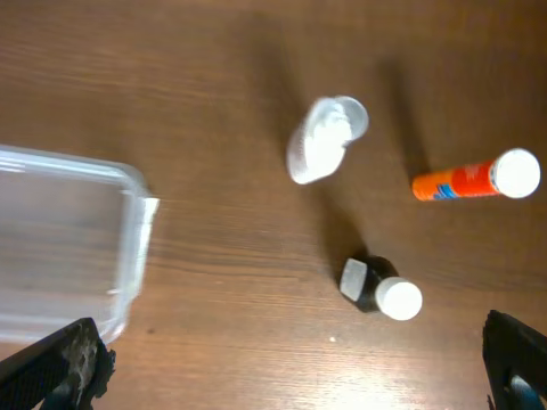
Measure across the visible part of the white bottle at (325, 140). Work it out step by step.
Physical size ≈ 4.1 cm
Endpoints: (302, 123), (343, 154)
Size in the image = √((343 − 302)² + (154 − 123)²) = 51 px
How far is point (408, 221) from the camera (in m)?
0.395
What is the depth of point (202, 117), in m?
0.371
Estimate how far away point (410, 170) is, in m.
0.397
